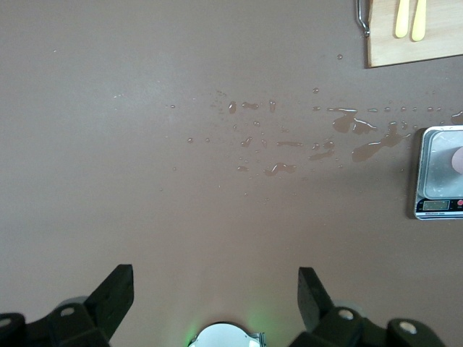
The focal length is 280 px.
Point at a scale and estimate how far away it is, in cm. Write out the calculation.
Position in the image: (439, 184)
Opposite edges: (438, 126), (438, 218)
Size in the image = 218 - 126 = 92 px
Actual size ≈ 20.2 cm
Depth = focal length * actual size / size in the image = 280 * 20.2 / 92 = 61.5 cm
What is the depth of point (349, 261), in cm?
66.7
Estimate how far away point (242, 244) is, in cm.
66.8
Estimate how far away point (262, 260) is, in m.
0.676
